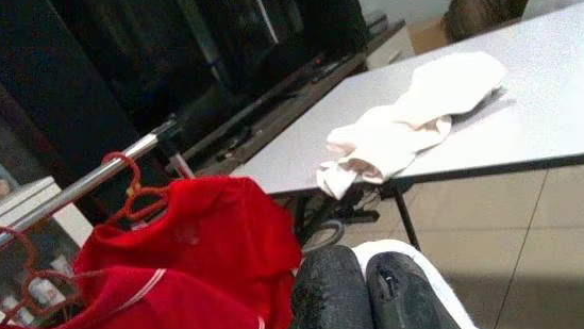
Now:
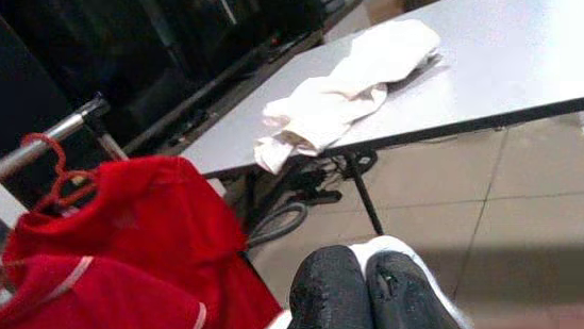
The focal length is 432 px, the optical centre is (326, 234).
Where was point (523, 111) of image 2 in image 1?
out of view
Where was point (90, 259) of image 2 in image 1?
[163, 271]
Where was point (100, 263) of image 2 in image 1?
[170, 275]
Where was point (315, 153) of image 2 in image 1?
[380, 181]
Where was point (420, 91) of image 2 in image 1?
[485, 124]
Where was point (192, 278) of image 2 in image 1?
[248, 293]
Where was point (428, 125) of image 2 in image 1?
[497, 159]
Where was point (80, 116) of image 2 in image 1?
[154, 136]
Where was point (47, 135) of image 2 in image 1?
[125, 154]
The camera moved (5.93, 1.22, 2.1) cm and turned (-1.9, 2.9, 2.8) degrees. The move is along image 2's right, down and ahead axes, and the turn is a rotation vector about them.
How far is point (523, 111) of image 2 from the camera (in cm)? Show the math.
Match in image 1: out of view, so can't triangulate
Depth by eye ≈ 46.7 cm
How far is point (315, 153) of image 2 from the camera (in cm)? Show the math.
Match in image 1: (380, 181)
Lens distortion: small
Corrected for the turn = (380, 181) rotated by (1.9, -2.9, -2.8) degrees = (355, 165)
Disparity in x = 355 − 315 = 40 px
Pixels from centre = 355 − 326 = 29 px
Depth = (focal length × move right − pixels from centre × move ahead) / disparity = (432 × 5.93 − 29 × 2.1) / 40 = (2561.76 − 60.9) / 40 = 2500.86 / 40 = 62.5 cm
